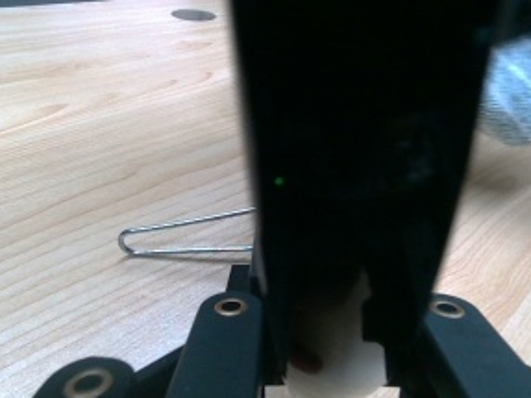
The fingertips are 5 centimetres off the work surface.
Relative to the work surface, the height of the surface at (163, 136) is 0 centimetres.
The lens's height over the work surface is 12 centimetres.
